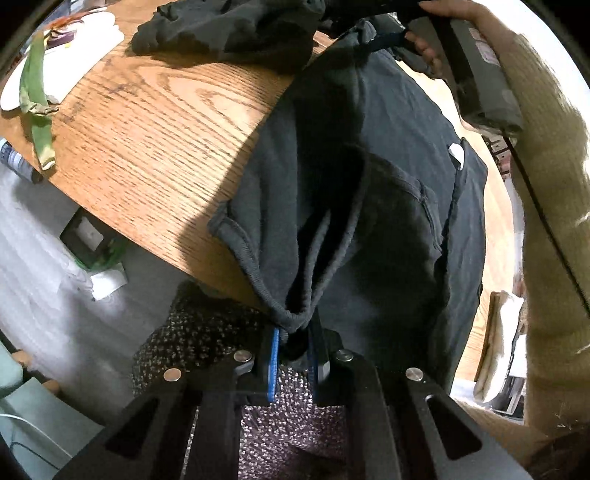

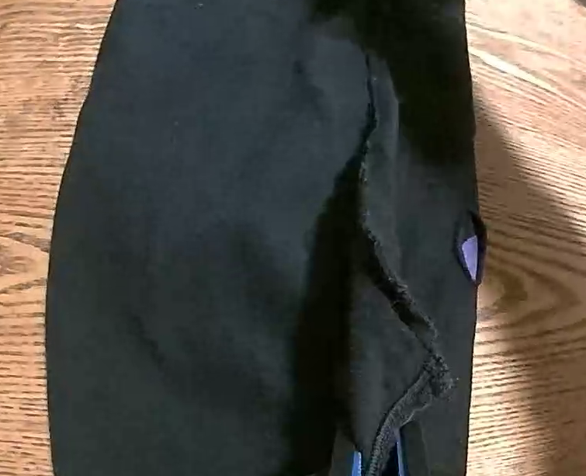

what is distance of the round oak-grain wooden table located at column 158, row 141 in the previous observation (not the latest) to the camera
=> About 10.8 cm.
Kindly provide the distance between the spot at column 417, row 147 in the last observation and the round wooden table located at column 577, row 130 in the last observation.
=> Straight line: 16.6 cm.
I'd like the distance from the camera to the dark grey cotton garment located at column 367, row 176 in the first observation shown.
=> Depth: 14.6 cm.
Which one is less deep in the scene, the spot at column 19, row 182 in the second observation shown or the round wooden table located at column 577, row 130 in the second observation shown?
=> The closer one is the spot at column 19, row 182 in the second observation shown.
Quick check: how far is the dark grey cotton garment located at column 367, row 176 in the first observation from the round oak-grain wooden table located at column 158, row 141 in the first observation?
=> It comes to 14.0 cm.
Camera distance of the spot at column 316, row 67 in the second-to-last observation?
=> Close to 14.7 cm.
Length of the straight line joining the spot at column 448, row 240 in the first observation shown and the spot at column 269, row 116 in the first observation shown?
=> Looks like 22.1 cm.
